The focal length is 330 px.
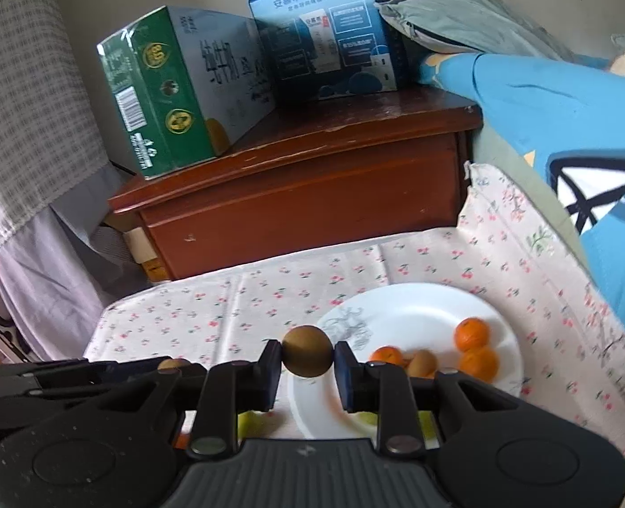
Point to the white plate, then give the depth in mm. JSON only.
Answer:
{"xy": [421, 303], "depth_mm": 321}

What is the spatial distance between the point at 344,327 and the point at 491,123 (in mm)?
273

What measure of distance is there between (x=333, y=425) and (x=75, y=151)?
26.49 inches

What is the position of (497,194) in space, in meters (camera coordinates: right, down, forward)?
(0.199, -0.065, 0.312)

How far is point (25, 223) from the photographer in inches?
17.87

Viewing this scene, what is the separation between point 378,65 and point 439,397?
0.530 metres

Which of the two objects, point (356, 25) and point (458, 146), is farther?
point (356, 25)

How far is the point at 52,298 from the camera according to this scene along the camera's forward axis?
52.9cm

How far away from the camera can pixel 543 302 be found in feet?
0.818

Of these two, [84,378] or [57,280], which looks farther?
[57,280]

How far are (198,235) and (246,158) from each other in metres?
0.138

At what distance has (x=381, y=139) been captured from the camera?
345 mm

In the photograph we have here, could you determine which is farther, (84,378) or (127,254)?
(127,254)

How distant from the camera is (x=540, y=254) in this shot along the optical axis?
0.245 metres

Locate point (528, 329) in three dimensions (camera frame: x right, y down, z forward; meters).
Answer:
(0.207, 0.069, 0.262)

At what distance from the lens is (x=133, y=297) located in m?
0.479

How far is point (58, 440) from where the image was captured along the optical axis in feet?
0.143

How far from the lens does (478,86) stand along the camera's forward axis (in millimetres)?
303
